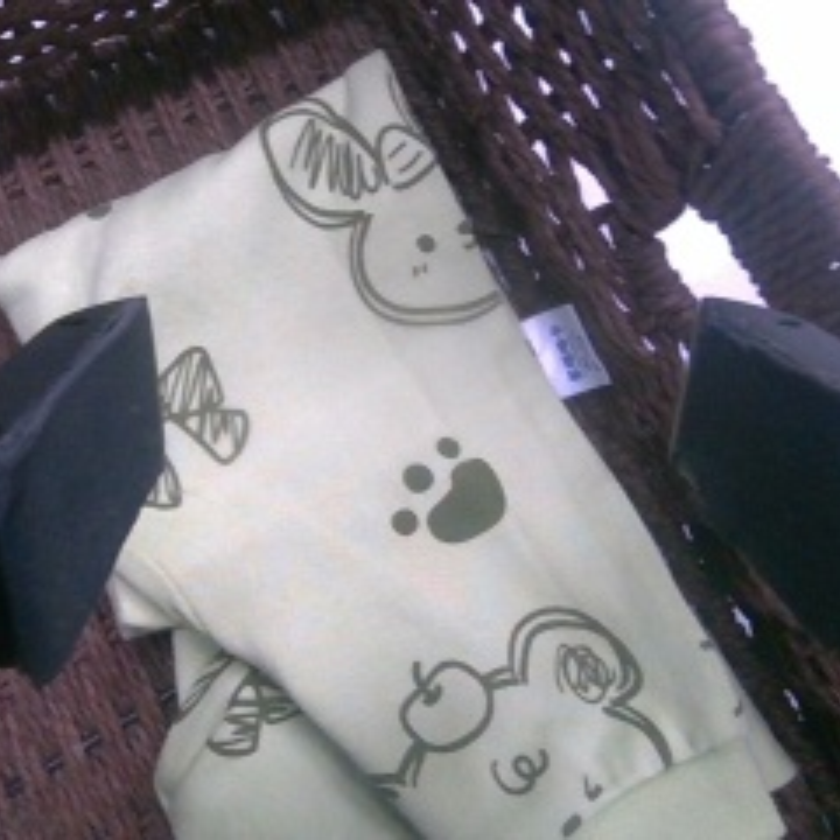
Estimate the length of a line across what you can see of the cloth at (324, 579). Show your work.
True span ≈ 11.6 cm
Endpoints: (179, 659), (581, 440)
Apparent span = sqrt((581 - 179)^2 + (659 - 440)^2) = 458 px
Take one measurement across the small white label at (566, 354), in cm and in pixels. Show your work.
True span ≈ 2.5 cm
Endpoints: (545, 314), (586, 391)
Apparent span = sqrt((586 - 545)^2 + (391 - 314)^2) = 87 px
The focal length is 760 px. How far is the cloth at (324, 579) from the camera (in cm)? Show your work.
Depth = focal length * true span / apparent span = 760 * 11.6 / 458 = 19.2 cm
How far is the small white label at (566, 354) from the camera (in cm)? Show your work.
Depth = focal length * true span / apparent span = 760 * 2.5 / 87 = 21.8 cm
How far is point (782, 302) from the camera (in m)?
0.146
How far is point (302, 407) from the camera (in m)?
0.200
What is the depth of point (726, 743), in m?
0.173
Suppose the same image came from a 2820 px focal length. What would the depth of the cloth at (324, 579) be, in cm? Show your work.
Depth = focal length * true span / apparent span = 2820 * 11.6 / 458 = 71.4 cm
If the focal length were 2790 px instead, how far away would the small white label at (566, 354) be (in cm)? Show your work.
Depth = focal length * true span / apparent span = 2790 * 2.5 / 87 = 80.2 cm
